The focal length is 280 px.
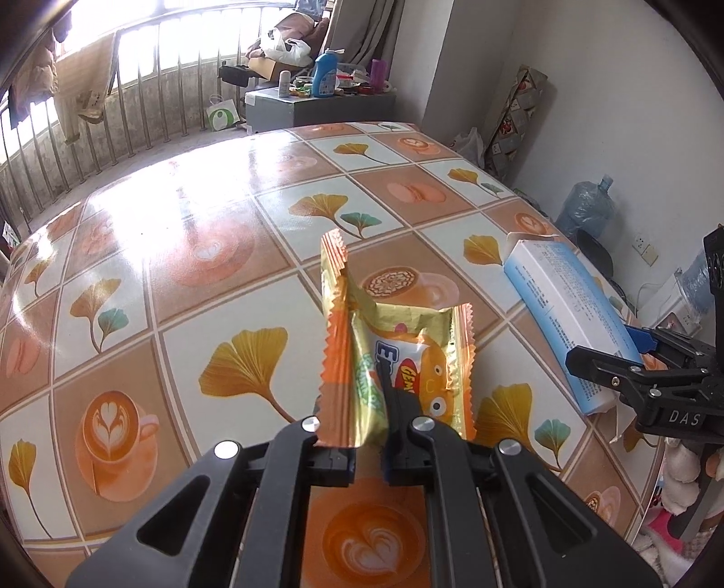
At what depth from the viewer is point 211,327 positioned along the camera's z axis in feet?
0.448

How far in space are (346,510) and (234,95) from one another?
7.718 ft

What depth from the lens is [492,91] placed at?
3.645 ft

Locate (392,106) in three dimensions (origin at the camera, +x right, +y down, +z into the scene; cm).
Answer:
(13.7, -90.0, 103.7)

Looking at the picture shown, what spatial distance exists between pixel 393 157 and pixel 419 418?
30.3 centimetres

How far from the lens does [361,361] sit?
0.089 m

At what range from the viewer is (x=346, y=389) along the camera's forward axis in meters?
0.083

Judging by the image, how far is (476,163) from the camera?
4.184 ft

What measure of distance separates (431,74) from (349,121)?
45.9 centimetres

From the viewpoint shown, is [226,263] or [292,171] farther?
[292,171]

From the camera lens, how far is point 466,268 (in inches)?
7.74

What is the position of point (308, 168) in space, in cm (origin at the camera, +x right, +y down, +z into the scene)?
(-5.5, -13.7, 25.5)

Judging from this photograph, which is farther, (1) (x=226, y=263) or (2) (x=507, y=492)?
(1) (x=226, y=263)

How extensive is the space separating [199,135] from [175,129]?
0.239 m

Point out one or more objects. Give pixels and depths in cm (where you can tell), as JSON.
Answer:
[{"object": "tablecloth", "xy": [190, 290], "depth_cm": 14.9}, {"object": "yellow snack wrapper", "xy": [394, 362]}]

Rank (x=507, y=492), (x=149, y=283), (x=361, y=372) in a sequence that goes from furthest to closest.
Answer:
1. (x=149, y=283)
2. (x=361, y=372)
3. (x=507, y=492)

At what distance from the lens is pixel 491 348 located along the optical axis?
15.6 cm

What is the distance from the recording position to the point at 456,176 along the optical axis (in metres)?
0.295
